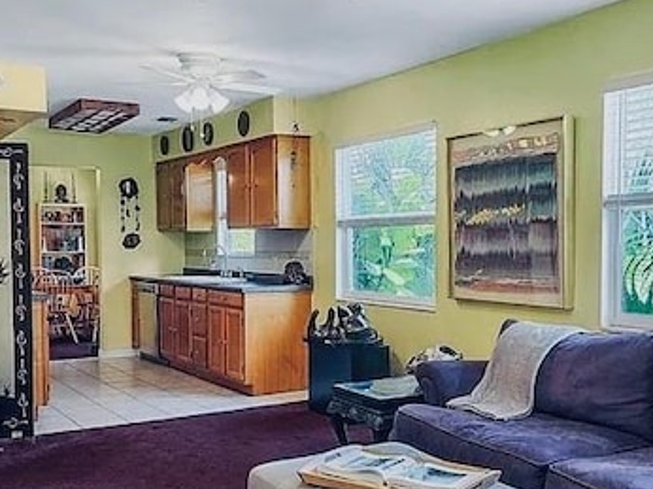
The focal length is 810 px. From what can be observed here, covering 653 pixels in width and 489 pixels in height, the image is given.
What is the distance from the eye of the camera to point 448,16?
14.6 feet

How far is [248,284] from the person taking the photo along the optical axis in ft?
23.4

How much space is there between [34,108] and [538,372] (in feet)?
13.1

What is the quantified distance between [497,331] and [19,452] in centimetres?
295

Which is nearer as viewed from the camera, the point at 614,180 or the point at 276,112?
the point at 614,180

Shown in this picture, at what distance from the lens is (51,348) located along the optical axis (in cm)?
912

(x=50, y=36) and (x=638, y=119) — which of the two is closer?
(x=638, y=119)

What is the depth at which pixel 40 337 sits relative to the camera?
608 centimetres

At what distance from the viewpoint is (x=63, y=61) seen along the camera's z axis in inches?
221

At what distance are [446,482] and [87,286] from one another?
7402 millimetres

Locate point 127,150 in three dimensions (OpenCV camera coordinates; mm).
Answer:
(-2194, -1040, 9217)

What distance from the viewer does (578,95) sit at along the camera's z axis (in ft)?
14.4

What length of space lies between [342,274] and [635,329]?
118 inches

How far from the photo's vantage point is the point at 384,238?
20.5 ft

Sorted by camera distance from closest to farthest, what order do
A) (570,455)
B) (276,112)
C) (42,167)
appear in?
(570,455)
(276,112)
(42,167)

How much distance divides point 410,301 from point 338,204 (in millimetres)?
1227

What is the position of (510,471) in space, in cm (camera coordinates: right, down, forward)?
(72, 88, 310)

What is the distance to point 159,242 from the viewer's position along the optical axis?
30.8ft

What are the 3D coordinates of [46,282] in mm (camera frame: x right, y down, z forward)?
(-3109, 428, 9278)

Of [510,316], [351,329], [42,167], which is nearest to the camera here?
[510,316]

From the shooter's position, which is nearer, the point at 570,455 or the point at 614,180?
the point at 570,455

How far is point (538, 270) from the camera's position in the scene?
4587 mm

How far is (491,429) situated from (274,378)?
134 inches
